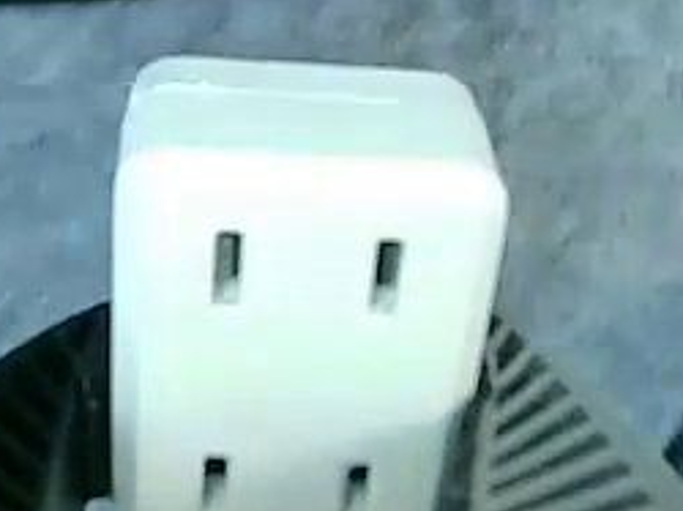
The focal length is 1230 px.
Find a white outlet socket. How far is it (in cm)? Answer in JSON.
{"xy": [299, 310], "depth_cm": 10.4}
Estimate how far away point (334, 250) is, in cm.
10.1
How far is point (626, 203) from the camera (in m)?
0.151
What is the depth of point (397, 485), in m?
0.113
